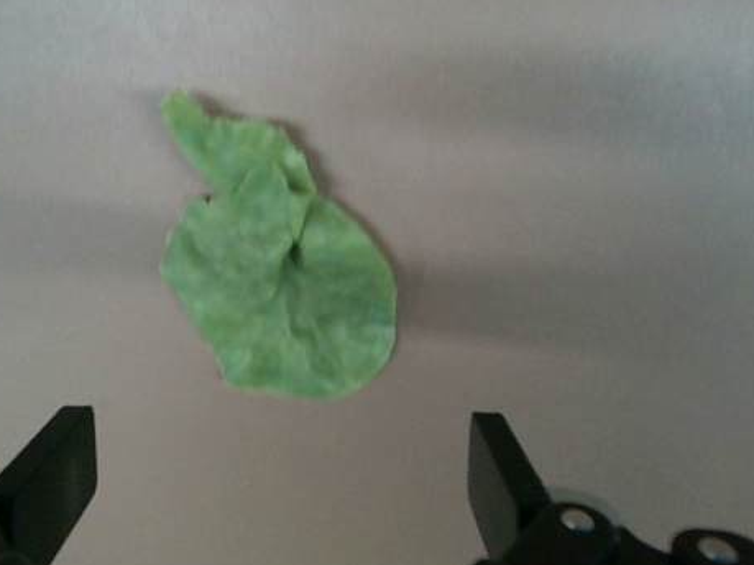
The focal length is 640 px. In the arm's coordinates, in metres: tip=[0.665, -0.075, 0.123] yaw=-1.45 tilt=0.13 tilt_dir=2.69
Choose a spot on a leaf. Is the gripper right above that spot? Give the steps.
Leaf: pixel (276, 276)
Spot straight below the gripper: (319, 288)
Gap right in the image ≈ -0.019 m
Gap up in the image ≈ 0.005 m
Image right, in the arm's axes = (cos(yaw), sin(yaw)) = (cos(-1.45), sin(-1.45)) = (0.121, -0.993)
Image up, in the arm's axes = (-sin(yaw), cos(yaw)) = (0.993, 0.121)
Move = gap right × image right + gap up × image up = -0.019 × (0.121, -0.993) + 0.005 × (0.993, 0.121) = (0.003, 0.019) m
Goal = tip + move = (0.665, -0.075) + (0.003, 0.019) = (0.668, -0.056) m
Distance to move = √(0.003² + 0.019²) = 0.019 m
Lined up (within 0.02 m)? 0.019 < 0.02, so yes
